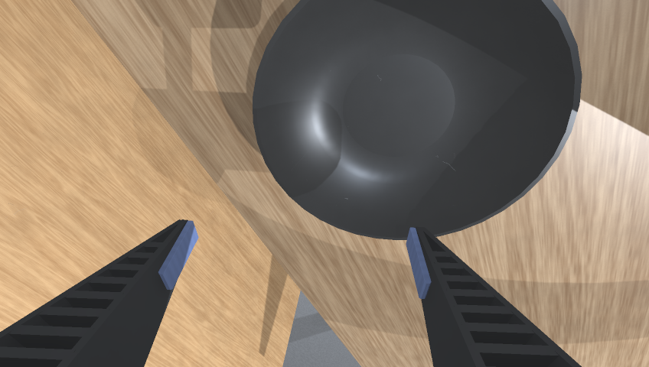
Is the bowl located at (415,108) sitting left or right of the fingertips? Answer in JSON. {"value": "right"}
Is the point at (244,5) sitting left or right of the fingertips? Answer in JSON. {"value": "left"}
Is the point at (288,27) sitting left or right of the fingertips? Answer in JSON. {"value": "left"}
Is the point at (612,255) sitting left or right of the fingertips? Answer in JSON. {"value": "right"}
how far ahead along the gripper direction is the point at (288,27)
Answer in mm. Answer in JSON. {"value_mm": 104}
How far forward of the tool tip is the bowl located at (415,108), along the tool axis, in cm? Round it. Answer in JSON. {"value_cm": 13}
